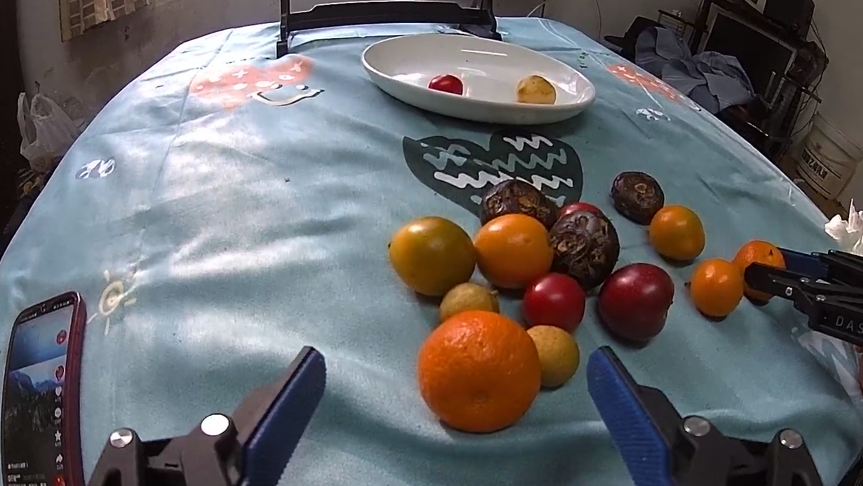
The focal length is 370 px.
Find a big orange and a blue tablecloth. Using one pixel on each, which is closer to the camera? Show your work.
Big orange: at (479, 371), depth ≈ 11.8 cm
Blue tablecloth: at (226, 202), depth ≈ 21.3 cm
Comparison: 11.8 < 21.3
Closer: big orange
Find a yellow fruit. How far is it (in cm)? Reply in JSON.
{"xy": [535, 89], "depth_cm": 32.5}
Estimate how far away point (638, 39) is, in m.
1.052
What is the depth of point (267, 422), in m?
0.070
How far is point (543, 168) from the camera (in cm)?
28.9
